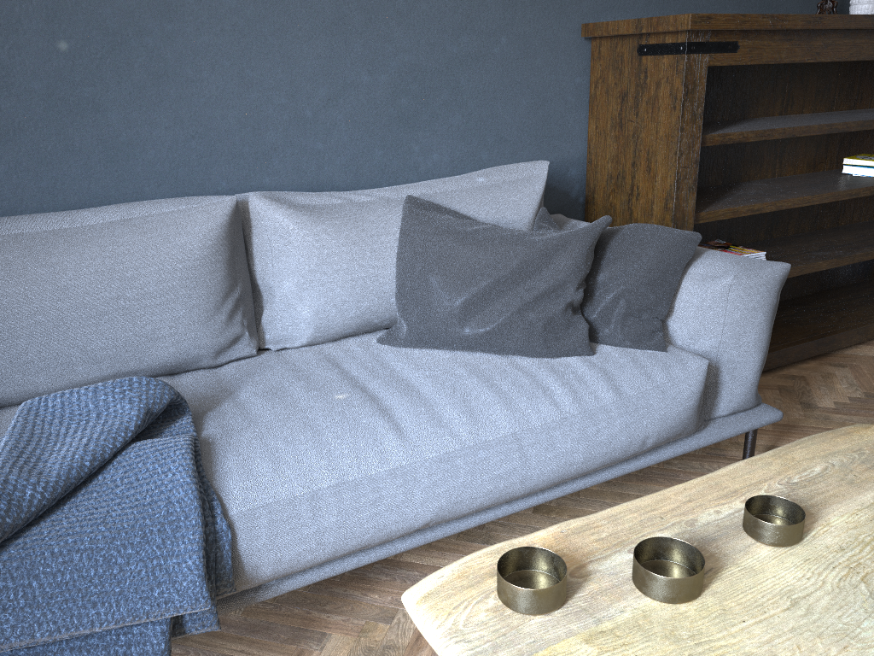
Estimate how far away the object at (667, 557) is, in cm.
79.9
